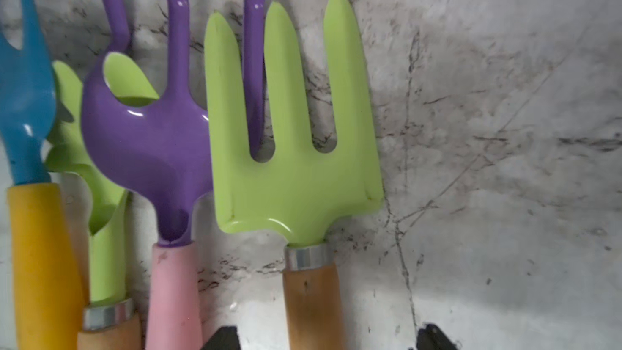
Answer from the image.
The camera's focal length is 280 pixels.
### Is the yellow handle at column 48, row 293 less or more of a hazard to an arm working on the right side of the view than to one on the left?
less

### If I push the yellow handle from its left side, will it move toward the centre or away from the centre of the photo?
toward the centre

